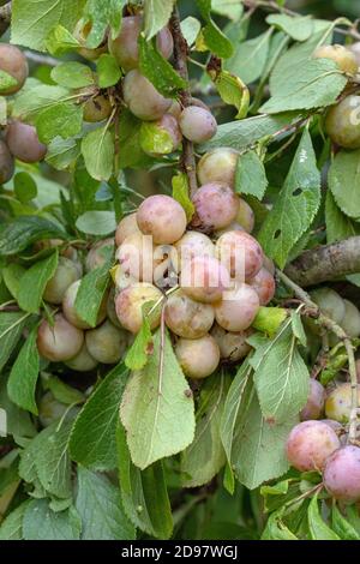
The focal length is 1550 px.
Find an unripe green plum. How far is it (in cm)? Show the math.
Position in the image: (311, 445)
Opposite edges: (291, 463), (329, 427)
Span in pixels = sqrt((329 - 291)^2 + (463 - 427)^2) = 52 px
Actual span: about 2.8 cm
Depth = focal length * actual span / span in pixels = 1550 * 2.8 / 52 = 83.5 cm
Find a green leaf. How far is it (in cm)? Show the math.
Position in the image: (157, 408)
Opposite edges: (151, 463), (160, 330)
Span in pixels = sqrt((160 - 151)^2 + (463 - 330)^2) = 133 px
Actual span: about 7.5 cm
Depth = focal length * actual span / span in pixels = 1550 * 7.5 / 133 = 87.4 cm
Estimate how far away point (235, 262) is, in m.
0.873
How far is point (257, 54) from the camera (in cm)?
120.6
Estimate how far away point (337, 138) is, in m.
0.982
